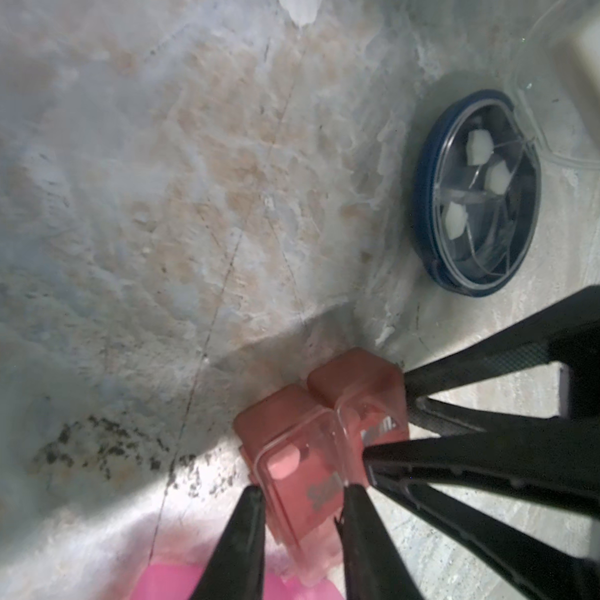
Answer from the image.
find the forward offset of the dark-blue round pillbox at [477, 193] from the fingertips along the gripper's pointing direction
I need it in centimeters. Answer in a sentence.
To be level with the dark-blue round pillbox at [477, 193], the gripper must still advance 8.2 cm.

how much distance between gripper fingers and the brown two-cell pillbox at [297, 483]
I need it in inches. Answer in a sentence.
The separation between the fingertips and the brown two-cell pillbox at [297, 483] measures 0.4 in.

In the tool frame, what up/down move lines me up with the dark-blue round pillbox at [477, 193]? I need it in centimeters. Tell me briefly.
Shift 6.3 cm up.

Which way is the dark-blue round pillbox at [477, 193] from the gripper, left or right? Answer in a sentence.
In the photo, the dark-blue round pillbox at [477, 193] is found to the right of the gripper.

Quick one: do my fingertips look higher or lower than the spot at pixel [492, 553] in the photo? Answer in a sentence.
In the photo, the fingertips appear higher than the spot at pixel [492, 553].

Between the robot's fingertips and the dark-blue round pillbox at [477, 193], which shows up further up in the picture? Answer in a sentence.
The dark-blue round pillbox at [477, 193] is further up in the picture.

